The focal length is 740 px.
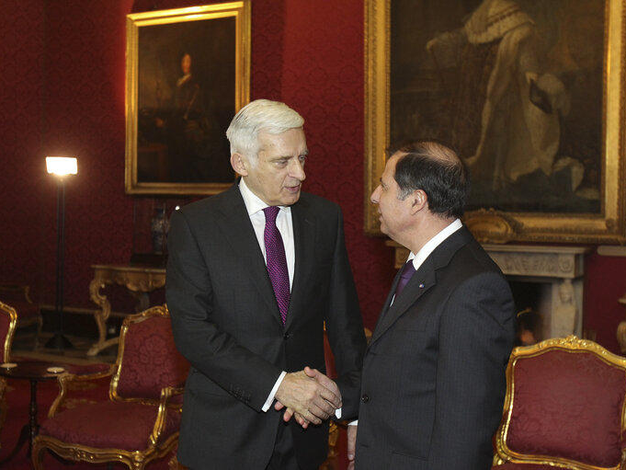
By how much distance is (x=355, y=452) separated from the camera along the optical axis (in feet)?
6.76

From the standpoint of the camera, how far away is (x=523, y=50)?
259 inches

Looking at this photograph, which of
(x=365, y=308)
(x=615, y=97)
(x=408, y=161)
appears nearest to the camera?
(x=408, y=161)

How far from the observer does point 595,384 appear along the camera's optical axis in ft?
11.2

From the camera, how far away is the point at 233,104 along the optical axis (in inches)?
314

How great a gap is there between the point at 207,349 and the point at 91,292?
6167 millimetres

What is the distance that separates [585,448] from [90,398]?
408cm

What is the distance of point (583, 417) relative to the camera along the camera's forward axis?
3.37 metres

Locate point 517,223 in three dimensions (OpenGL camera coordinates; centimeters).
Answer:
(182, 10, -664)

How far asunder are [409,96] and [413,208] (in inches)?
210

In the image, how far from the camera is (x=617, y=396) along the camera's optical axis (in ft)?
11.0

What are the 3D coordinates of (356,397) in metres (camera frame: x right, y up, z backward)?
(0.13, -0.51, -2.31)

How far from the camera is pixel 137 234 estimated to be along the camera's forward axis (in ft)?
28.5

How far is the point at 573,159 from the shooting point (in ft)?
21.1

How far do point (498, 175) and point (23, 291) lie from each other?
17.8 ft

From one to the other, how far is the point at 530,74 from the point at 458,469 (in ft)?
17.8

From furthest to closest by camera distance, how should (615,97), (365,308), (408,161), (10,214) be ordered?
(10,214), (365,308), (615,97), (408,161)

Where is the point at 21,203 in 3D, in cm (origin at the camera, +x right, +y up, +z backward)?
(-354, 38, -900)

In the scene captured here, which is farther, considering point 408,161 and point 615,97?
point 615,97

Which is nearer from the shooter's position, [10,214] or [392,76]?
[392,76]

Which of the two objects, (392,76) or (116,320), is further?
(116,320)

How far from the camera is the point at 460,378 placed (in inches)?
68.8

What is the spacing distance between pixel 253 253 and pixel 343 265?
38 cm
